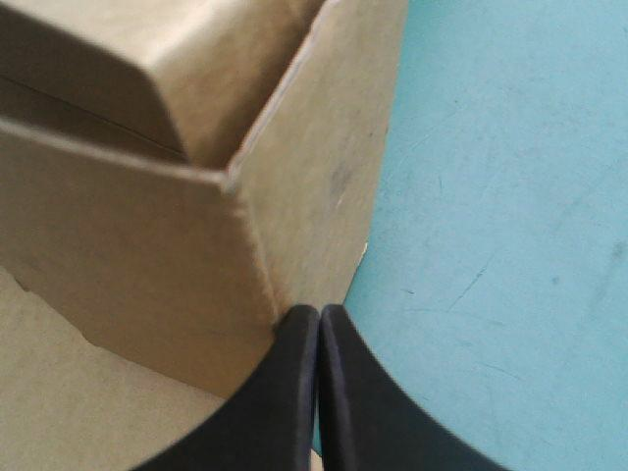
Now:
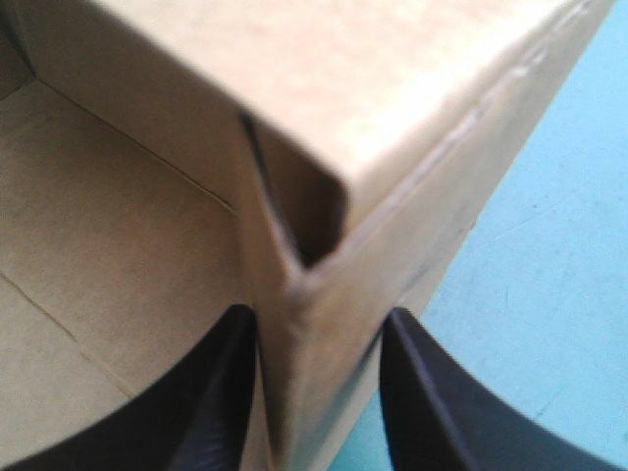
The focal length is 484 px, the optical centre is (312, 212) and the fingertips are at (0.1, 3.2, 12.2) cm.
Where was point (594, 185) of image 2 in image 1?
[507, 72]
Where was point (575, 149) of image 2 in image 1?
[486, 42]
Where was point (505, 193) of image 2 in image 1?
[428, 94]
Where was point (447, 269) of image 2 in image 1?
[381, 170]
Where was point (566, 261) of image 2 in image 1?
[489, 144]
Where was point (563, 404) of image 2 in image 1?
[498, 263]
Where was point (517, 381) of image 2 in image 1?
[457, 252]
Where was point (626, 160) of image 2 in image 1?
[534, 44]
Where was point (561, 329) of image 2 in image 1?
[491, 202]
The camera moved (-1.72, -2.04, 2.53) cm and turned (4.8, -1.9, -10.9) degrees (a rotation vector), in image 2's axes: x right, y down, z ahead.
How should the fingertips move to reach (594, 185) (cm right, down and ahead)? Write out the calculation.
Same point in image 1: (507, 72)
Lens distortion: small
With the camera's turn undone = (507, 72) rotated by (-4.8, 1.9, 10.9) degrees = (541, 153)
Parallax in x = 541 - 594 = -53 px
Pixels from centre = 541 - 312 = 229 px
Depth = (focal length * move right - pixels from centre * move ahead) / parallax = (484 * (-1.72) - 229 * 2.53) / (-53) = (-832.48 - 579.37) / (-53) = -1411.85 / (-53) = 26.6 cm
Right of the camera ~ 15.3 cm
Down from the camera ~ -1.5 cm
Offset = (right, down, depth) - fingertips = (15.3, -1.5, 26.6) - (0.1, 3.2, 12.2) = (15.2, -4.7, 14.4) cm
If I closed now, would that point be between the fingertips? no
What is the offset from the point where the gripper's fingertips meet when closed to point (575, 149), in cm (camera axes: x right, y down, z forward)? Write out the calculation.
Same point in image 1: (486, 42)
Lens distortion: small
With the camera's turn undone = (486, 42) rotated by (-4.8, 1.9, 10.9) degrees = (525, 121)
Parallax in x = 525 - 575 = -50 px
Pixels from centre = 525 - 312 = 213 px
Depth = (focal length * move right - pixels from centre * move ahead) / parallax = (484 * (-1.72) - 213 * 2.53) / (-50) = (-832.48 - 538.89) / (-50) = -1371.37 / (-50) = 27.4 cm
Right of the camera ~ 14.7 cm
Down from the camera ~ -3.5 cm
Offset = (right, down, depth) - fingertips = (14.7, -3.5, 27.4) - (0.1, 3.2, 12.2) = (14.6, -6.7, 15.2) cm
If I closed now, would that point be between the fingertips? no
